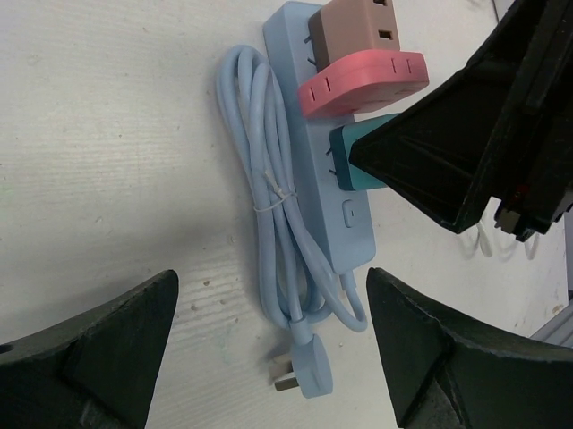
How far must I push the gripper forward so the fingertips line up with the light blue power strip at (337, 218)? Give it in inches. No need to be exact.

Close to 3 in.

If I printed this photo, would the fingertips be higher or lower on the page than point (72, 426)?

In the photo, the fingertips appear higher than point (72, 426).

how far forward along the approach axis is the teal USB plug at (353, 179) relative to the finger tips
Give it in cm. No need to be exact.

8 cm more.

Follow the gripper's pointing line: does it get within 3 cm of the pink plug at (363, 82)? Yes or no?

no

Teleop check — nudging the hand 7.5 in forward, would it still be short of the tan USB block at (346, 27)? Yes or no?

no

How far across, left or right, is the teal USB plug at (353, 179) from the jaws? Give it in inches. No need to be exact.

2 in right to line up with the teal USB plug at (353, 179).

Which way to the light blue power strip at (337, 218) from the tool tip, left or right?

Easy: right.

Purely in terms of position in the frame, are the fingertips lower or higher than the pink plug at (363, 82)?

In the frame, the fingertips appear lower than the pink plug at (363, 82).

